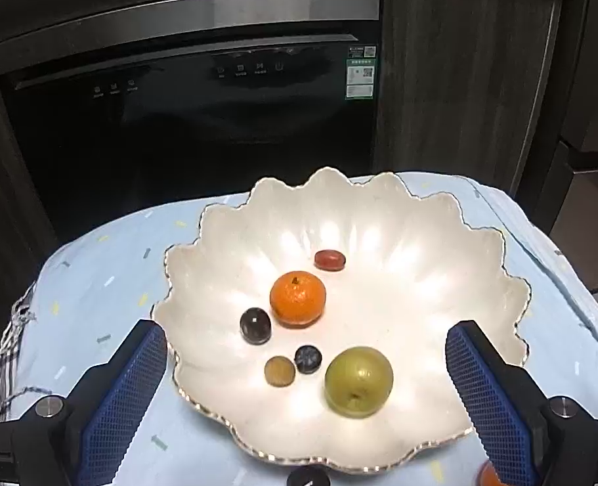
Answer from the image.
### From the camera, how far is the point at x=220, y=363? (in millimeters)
About 294 millimeters.

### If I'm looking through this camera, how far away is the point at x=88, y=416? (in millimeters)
About 70 millimeters.

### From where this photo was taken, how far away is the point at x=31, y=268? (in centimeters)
About 62.5 centimeters.

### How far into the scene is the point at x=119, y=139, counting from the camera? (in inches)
About 22.1 inches.

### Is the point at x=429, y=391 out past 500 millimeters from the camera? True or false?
False.

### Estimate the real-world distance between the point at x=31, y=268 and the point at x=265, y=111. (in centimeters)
About 51.1 centimeters.

